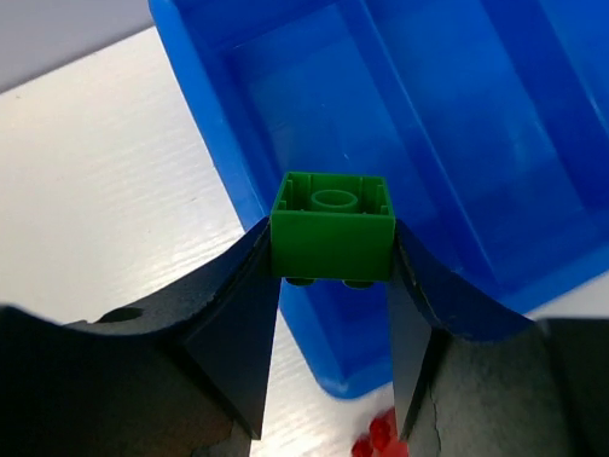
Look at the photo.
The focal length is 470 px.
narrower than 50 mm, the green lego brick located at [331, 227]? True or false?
true
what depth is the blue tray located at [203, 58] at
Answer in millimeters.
The blue tray located at [203, 58] sits 217 mm from the camera.
